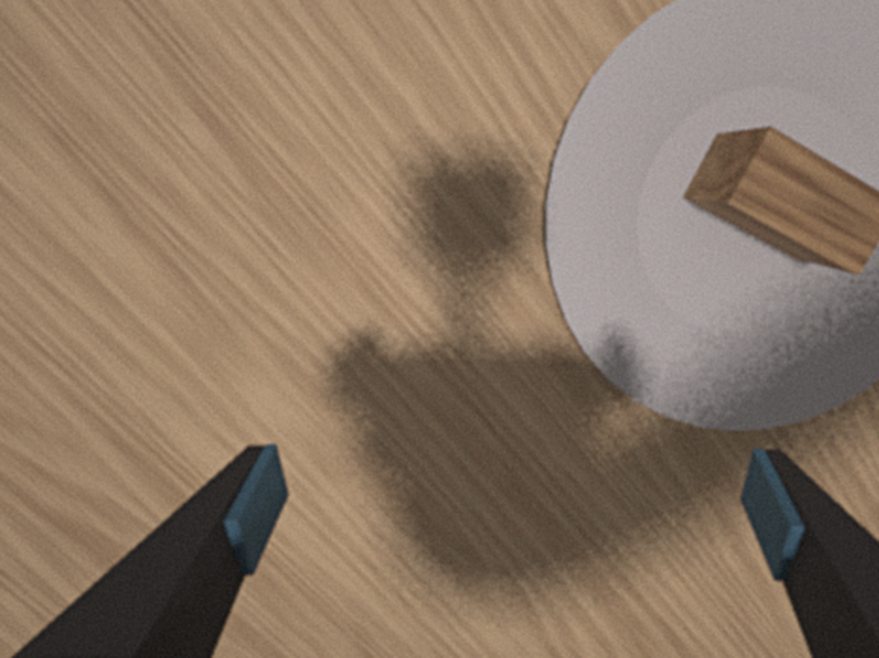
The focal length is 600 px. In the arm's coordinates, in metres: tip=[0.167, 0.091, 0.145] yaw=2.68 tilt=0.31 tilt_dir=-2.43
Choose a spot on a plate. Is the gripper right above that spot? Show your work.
Plate: at (712, 281)
Spot straight below the gripper: (473, 302)
Error right in the picture ≈ 0.109 m
Error up in the picture ≈ 0.010 m
Picture right, in the arm's axes = (cos(yaw), sin(yaw)) = (cos(2.68), sin(2.68)) = (-0.895, 0.445)
Picture up, in the arm's axes = (-sin(yaw), cos(yaw)) = (-0.445, -0.895)
Move = error right · picture right + error up · picture up = 0.109 · (-0.895, 0.445) + 0.010 · (-0.445, -0.895) = (-0.102, 0.040) m
Target = tip + move = (0.167, 0.091) + (-0.102, 0.040) = (0.065, 0.131) m
Distance to move = √((-0.102)² + 0.040²) = 0.110 m
Lined up (within 0.02 m)? 0.110 ≥ 0.02, so no
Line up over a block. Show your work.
Block: at (791, 198)
Spot straight below the gripper: (473, 302)
Error right in the picture ≈ 0.115 m
Error up in the picture ≈ 0.049 m
Picture right, in the arm's axes = (cos(yaw), sin(yaw)) = (cos(2.68), sin(2.68)) = (-0.895, 0.445)
Picture up, in the arm's axes = (-sin(yaw), cos(yaw)) = (-0.445, -0.895)
Move = error right · picture right + error up · picture up = 0.115 · (-0.895, 0.445) + 0.049 · (-0.445, -0.895) = (-0.125, 0.007) m
Target = tip + move = (0.167, 0.091) + (-0.125, 0.007) = (0.042, 0.098) m
Distance to move = √((-0.125)² + 0.007²) = 0.125 m
Lined up to begin with (within 0.02 m)? 0.125 ≥ 0.02, so no
